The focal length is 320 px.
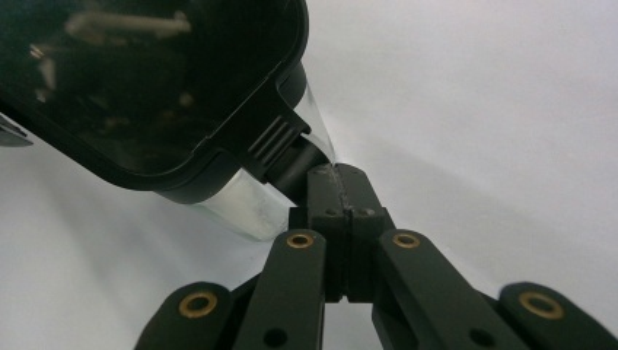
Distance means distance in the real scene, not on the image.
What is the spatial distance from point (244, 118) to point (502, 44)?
0.553 ft

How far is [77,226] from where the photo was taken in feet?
0.720

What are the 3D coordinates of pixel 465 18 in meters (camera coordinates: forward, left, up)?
(0.199, -0.099, 0.099)

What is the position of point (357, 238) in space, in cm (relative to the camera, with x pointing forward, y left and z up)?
(7.2, -1.1, -1.5)

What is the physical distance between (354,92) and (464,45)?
0.231 ft

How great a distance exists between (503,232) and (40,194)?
315mm

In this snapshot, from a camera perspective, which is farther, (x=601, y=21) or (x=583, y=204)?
(x=601, y=21)

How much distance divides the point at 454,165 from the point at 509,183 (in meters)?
0.026

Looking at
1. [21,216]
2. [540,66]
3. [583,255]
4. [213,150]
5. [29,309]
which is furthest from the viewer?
[21,216]

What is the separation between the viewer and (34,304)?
0.202 meters

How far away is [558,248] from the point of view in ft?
0.435

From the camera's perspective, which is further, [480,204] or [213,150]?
[480,204]

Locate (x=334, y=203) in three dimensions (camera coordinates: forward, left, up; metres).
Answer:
(0.077, -0.006, -0.007)

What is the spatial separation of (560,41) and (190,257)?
23.9cm

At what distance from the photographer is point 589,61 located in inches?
6.42

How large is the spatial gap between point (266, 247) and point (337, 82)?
0.113 metres

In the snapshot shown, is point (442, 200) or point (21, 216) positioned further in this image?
point (21, 216)

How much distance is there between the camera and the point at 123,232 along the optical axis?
205mm

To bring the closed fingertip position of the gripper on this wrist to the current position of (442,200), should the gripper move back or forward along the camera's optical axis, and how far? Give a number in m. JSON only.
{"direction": "forward", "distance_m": 0.043}

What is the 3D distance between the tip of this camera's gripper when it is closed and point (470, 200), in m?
0.079

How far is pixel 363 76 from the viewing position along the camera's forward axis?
20.2cm

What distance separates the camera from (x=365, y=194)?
0.082 metres

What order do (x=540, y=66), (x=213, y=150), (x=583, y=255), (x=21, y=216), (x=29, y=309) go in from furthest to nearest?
(x=21, y=216), (x=29, y=309), (x=540, y=66), (x=583, y=255), (x=213, y=150)

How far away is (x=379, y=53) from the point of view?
0.676ft

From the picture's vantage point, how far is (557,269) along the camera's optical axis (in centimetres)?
13.0

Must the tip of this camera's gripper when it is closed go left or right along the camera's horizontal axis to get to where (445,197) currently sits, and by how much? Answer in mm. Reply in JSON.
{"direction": "right", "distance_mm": 59}

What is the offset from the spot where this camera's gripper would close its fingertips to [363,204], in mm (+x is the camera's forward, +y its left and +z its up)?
(-36, -5, -1)
